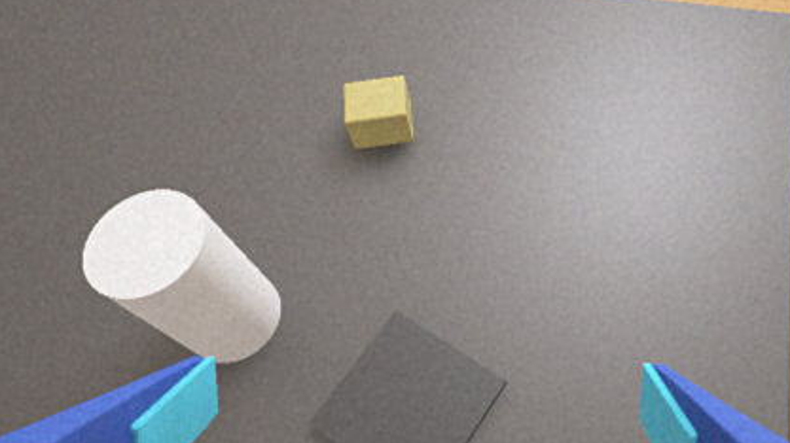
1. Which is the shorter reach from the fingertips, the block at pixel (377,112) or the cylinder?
cylinder
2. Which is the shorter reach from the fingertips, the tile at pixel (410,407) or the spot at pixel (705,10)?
tile at pixel (410,407)
